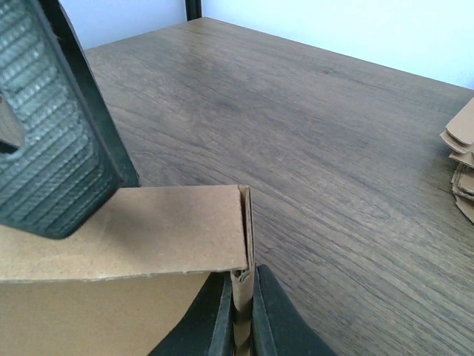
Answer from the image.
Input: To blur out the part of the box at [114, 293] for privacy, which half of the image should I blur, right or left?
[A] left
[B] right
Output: A
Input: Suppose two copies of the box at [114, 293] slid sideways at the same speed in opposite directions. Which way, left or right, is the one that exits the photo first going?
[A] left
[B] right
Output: A
